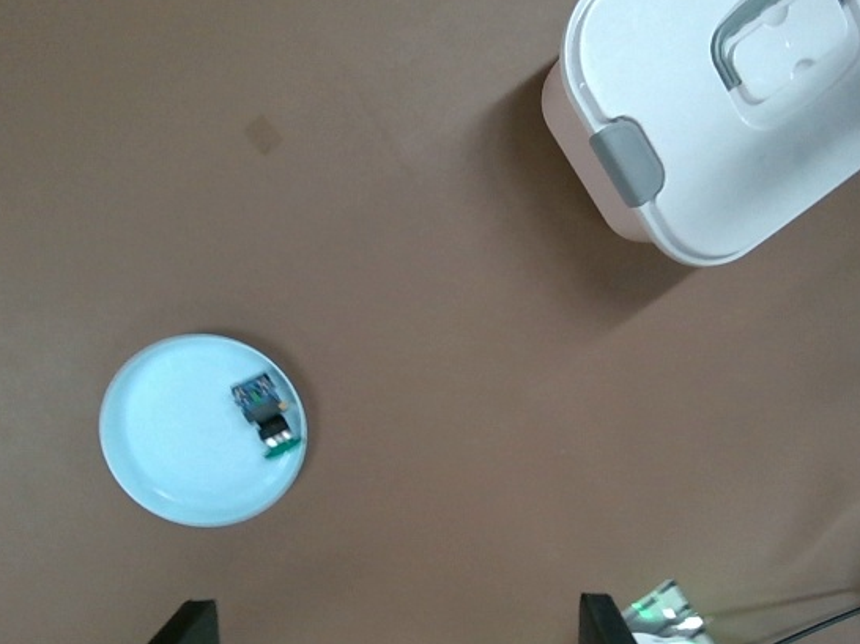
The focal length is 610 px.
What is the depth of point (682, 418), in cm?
67.6
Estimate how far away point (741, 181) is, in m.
0.48
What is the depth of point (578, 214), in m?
0.62
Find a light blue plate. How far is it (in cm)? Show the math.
Location: (181, 449)
Endpoints: (131, 359), (274, 501)
Span in the image = √((274 - 131)² + (501 - 359)²) = 202 px
Real span ≈ 18.7 cm
Distance = focal length × real span / span in the image = 610 × 18.7 / 202 = 56.5 cm
